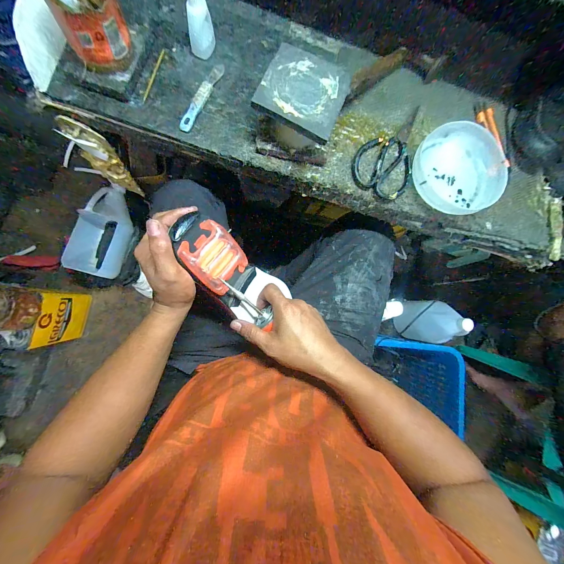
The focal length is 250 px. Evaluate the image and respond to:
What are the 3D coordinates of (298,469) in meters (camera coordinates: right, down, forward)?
(0.015, 0.168, 0.222)

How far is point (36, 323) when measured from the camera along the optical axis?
0.68 meters

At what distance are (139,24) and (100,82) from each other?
0.12 meters

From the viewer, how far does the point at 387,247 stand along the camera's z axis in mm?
507

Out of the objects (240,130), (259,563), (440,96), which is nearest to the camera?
(259,563)

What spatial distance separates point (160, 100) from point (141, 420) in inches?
18.69

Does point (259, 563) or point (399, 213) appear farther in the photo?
point (399, 213)

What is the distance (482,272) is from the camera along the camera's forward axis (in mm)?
769

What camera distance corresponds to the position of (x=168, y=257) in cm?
27.2

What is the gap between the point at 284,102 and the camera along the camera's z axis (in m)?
0.34

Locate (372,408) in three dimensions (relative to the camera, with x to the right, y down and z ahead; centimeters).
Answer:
(11.2, 15.7, 30.6)

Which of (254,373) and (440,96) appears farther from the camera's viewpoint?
(440,96)

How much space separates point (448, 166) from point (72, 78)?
615mm

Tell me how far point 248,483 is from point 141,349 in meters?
0.20

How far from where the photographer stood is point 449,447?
0.958 feet

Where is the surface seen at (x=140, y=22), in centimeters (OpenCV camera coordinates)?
(-22.3, -40.9, 39.1)

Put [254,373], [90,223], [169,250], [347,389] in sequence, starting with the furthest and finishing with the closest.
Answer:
[90,223] → [254,373] → [347,389] → [169,250]

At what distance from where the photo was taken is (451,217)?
436 mm

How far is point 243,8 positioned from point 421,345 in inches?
39.06

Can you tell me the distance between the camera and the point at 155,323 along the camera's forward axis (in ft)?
1.03

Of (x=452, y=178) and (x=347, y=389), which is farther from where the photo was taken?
(x=452, y=178)

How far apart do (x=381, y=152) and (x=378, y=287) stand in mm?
239

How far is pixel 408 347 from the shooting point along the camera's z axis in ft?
2.98
